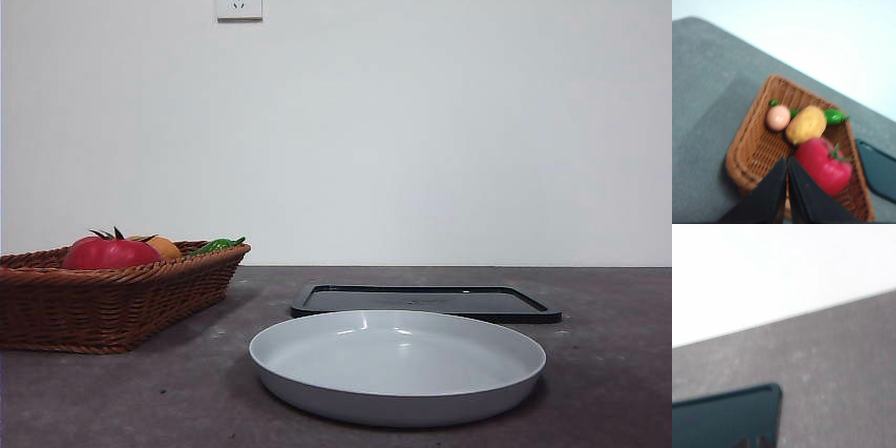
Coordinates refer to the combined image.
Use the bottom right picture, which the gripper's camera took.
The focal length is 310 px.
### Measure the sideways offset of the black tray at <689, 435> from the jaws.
Left: 88 mm

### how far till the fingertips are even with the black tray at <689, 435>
Around 279 mm

